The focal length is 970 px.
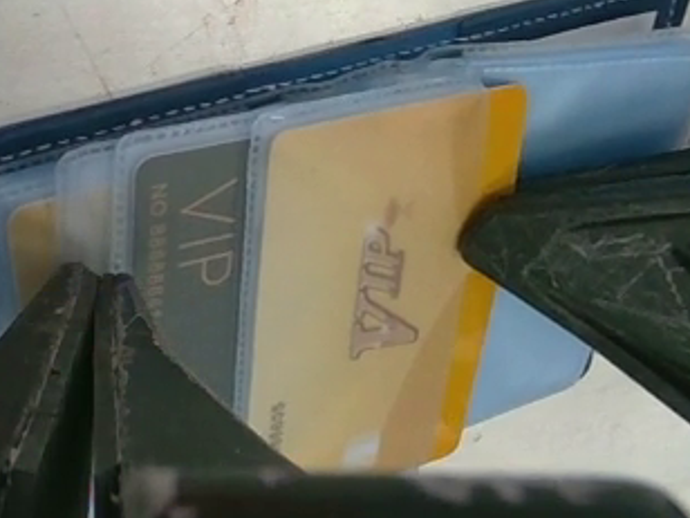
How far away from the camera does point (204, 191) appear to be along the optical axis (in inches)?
6.03

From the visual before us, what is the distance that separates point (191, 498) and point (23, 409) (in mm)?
59

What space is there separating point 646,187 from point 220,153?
0.080 m

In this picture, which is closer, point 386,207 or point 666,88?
point 386,207

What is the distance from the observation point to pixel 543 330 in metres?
0.234

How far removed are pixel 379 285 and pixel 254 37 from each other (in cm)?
5.8

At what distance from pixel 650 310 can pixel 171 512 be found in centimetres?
17.1

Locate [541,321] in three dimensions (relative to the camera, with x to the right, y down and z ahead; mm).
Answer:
(41, 13, 231)

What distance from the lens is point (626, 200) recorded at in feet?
0.609

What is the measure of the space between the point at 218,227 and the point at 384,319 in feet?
0.160

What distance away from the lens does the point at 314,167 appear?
0.164m

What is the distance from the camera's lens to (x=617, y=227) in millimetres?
187

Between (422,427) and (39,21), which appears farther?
(422,427)

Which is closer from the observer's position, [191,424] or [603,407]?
[191,424]

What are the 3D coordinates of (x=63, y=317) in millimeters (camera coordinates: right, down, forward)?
(-34, 7, 113)

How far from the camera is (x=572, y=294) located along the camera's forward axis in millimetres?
194

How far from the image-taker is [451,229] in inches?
7.61

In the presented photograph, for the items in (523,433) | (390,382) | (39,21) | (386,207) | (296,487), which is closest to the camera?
(296,487)

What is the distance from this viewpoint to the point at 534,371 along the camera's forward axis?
24.3 cm

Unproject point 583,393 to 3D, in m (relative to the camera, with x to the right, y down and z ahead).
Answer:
(0.061, 0.035, 0.284)

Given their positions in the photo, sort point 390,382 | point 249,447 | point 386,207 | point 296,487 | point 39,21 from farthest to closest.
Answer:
point 390,382 > point 386,207 > point 39,21 > point 249,447 > point 296,487

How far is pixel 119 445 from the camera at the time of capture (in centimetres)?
8.0

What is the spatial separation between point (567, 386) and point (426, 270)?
0.079 m
